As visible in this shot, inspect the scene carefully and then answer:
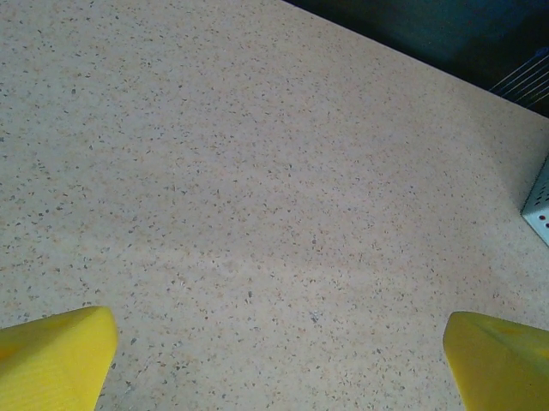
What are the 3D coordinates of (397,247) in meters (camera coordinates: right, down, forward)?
(0.137, 0.048, 0.370)

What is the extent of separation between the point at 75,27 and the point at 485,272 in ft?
1.733

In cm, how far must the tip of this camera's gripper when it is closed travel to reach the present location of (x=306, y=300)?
21.6

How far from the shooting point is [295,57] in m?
0.425

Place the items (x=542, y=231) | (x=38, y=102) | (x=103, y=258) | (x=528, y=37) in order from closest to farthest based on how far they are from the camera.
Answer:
(x=103, y=258), (x=38, y=102), (x=542, y=231), (x=528, y=37)

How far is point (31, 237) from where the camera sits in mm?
234

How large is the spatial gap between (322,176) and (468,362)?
0.955ft

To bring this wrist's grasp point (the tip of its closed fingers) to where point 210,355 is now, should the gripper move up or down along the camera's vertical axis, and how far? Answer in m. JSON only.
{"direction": "down", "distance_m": 0.080}

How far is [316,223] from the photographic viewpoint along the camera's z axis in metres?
0.338

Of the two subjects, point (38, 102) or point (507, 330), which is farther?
point (38, 102)

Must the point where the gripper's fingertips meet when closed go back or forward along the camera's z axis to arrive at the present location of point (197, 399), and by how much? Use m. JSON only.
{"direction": "forward", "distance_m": 0.144}

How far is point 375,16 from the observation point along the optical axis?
50.6 centimetres

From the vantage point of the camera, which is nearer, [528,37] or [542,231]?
[542,231]

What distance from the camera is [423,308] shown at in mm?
352

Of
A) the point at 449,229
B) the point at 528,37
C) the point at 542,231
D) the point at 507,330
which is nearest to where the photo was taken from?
the point at 507,330

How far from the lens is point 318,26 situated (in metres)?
0.472

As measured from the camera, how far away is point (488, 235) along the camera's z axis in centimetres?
44.4

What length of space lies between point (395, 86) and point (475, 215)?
0.706ft

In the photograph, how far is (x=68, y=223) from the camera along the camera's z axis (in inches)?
9.71

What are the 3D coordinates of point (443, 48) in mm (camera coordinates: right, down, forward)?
(283, -263, 553)

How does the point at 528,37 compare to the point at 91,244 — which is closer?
the point at 91,244

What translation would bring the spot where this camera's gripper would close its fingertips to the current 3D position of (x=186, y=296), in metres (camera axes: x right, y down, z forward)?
(-0.070, 0.038, 0.168)

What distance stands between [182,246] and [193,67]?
19.6 centimetres

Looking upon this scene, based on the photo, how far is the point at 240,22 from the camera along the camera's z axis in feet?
1.340

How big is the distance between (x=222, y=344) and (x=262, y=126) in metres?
0.220

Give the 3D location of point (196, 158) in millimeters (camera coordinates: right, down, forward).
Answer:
(-72, -43, 311)

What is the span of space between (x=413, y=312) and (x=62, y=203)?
1.109 ft
